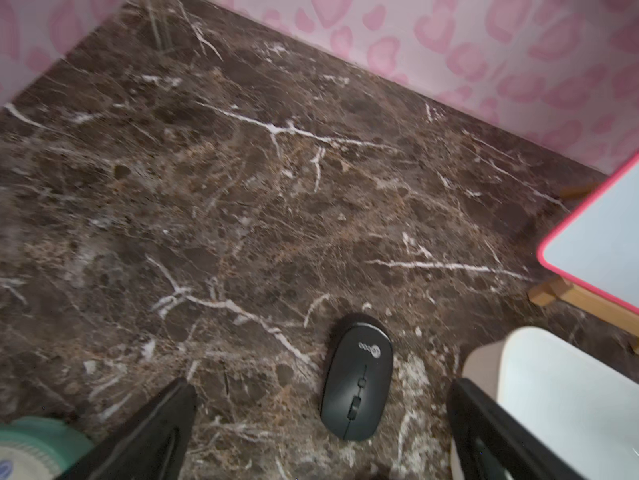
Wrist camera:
Of the spot at (205, 464) and the spot at (131, 30), which one is farther from the camera? Use a full sentence.

For the spot at (131, 30) versus the spot at (205, 464), the deeper object is the spot at (131, 30).

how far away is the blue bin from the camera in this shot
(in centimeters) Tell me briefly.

I can't find the blue bin in this picture.

depth of the spot at (637, 170)
(in centimeters) Use a full sentence.

Along the camera's viewing axis, the spot at (637, 170) is 22.2 cm out.

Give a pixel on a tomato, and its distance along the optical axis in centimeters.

This image doesn't seem to have a tomato in it.

